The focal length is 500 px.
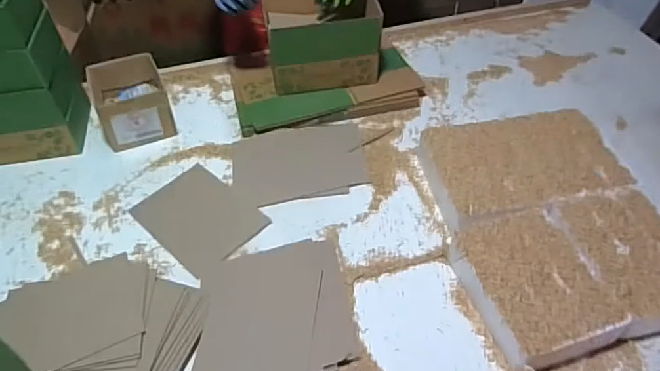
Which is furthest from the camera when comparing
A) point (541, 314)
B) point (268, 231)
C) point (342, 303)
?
point (268, 231)

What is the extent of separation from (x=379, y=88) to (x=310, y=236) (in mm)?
453

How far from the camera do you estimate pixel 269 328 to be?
789 millimetres

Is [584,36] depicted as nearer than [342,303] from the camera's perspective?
No

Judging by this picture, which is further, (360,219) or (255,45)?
(255,45)

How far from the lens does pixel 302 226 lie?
0.963 meters

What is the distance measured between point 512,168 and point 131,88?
2.845 feet

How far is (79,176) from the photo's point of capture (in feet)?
3.493

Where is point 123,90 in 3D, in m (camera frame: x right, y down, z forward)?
(-0.482, -0.221, 1.169)

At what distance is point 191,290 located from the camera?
0.841m

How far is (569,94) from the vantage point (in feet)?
4.159

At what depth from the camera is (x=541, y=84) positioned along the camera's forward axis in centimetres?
129.5

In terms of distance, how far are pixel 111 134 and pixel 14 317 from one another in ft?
1.411

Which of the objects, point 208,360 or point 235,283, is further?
point 235,283

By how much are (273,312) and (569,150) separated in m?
0.667

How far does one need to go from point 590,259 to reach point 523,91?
0.576 metres

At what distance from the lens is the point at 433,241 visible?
3.093ft

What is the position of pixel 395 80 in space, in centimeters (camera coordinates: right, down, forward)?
(16.1, -26.0, 123.7)

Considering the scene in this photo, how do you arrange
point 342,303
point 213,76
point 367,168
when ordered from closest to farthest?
point 342,303
point 367,168
point 213,76

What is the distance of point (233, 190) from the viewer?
103.5 cm

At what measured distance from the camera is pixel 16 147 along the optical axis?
41.59 inches

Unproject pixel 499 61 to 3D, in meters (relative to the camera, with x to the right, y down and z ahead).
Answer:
(0.460, -0.335, 1.357)

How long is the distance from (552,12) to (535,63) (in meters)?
0.340
